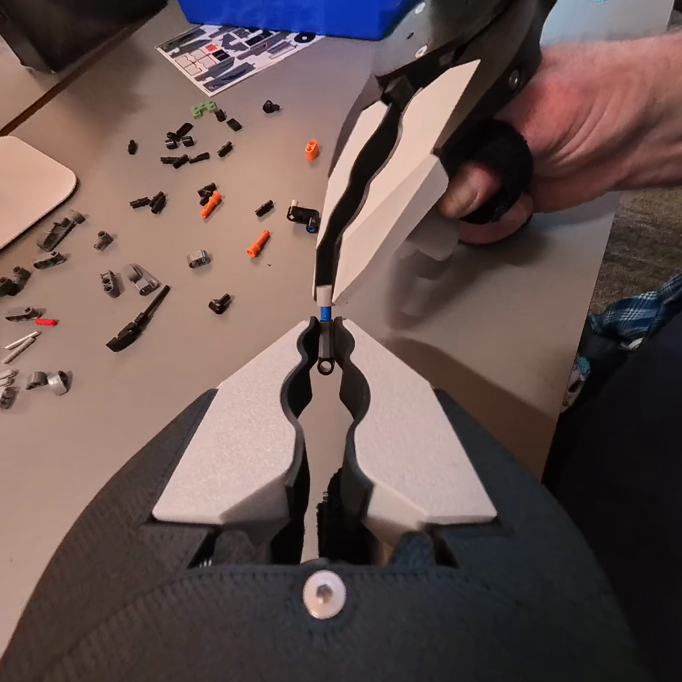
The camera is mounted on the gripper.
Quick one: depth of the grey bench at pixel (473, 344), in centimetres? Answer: 20.8 centimetres
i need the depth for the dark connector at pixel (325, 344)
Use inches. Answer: 5.6 inches
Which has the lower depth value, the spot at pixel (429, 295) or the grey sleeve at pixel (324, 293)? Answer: The grey sleeve at pixel (324, 293)
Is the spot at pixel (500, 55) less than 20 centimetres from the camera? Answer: Yes
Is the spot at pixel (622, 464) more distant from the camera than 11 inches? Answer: No
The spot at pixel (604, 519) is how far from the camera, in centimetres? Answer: 14.0 centimetres
